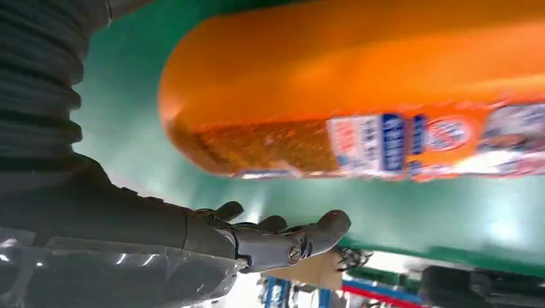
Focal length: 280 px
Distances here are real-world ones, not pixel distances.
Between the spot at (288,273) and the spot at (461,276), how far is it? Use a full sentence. The segment joining the spot at (461,276) and the spot at (288,273) has a length of 451 millimeters.
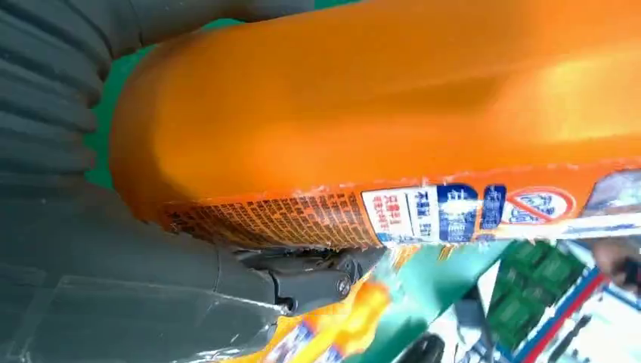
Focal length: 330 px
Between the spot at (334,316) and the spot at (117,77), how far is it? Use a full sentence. The segment joining the spot at (117,77) and the spot at (334,316) has a length of 281 millimeters.
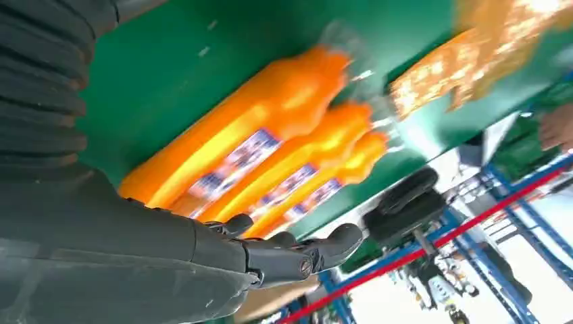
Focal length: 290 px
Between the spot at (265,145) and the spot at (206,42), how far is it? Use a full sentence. The segment joining the spot at (206,42) and the spot at (265,145) has a length of 106 millimeters.
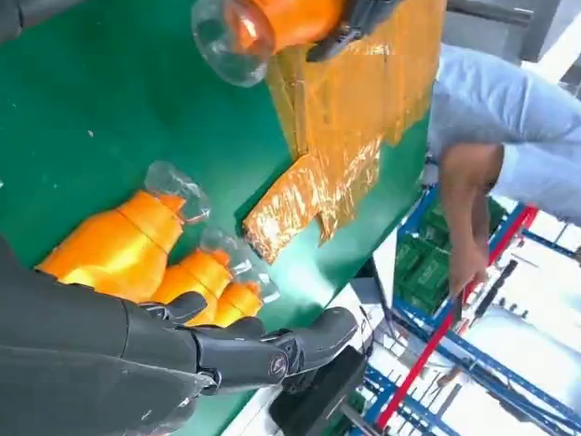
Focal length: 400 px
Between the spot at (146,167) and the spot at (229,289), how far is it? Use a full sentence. The segment joining the spot at (229,289) and the spot at (146,167) has a length of 190 millimeters.
